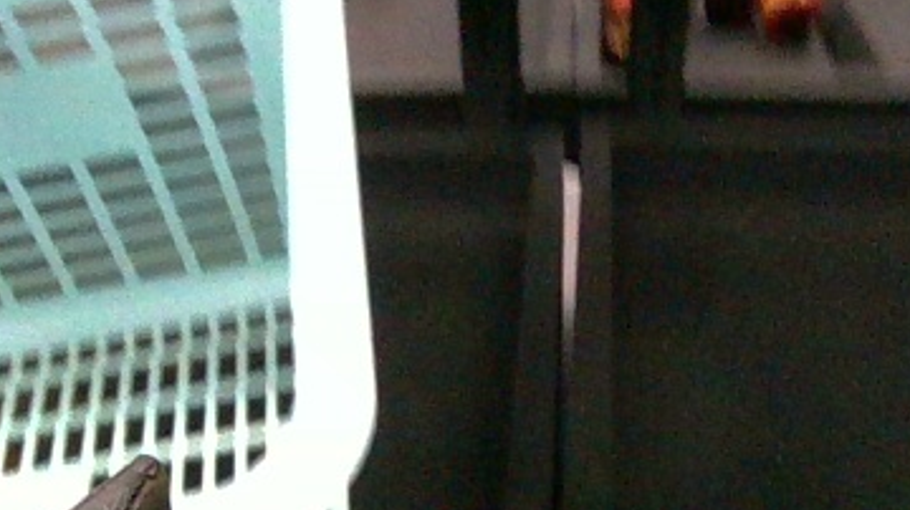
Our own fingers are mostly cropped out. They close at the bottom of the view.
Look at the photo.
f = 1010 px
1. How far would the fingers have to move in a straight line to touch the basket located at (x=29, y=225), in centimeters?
43.2 centimeters.
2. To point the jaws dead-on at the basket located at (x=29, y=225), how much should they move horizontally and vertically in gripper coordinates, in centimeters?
22.7 centimeters left, 14.4 centimeters down.
